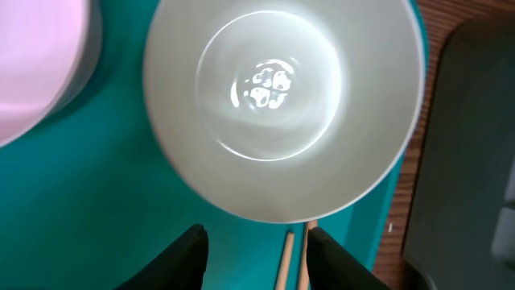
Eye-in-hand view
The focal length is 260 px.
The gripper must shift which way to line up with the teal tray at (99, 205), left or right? left
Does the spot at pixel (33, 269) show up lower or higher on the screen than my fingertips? lower
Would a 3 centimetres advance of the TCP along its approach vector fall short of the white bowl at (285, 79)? yes
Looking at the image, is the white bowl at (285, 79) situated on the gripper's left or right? right
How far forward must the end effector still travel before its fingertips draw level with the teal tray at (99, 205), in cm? 4.7 centimetres
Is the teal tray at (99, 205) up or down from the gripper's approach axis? down
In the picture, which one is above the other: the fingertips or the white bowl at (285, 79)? the white bowl at (285, 79)
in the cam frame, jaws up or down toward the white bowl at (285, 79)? up
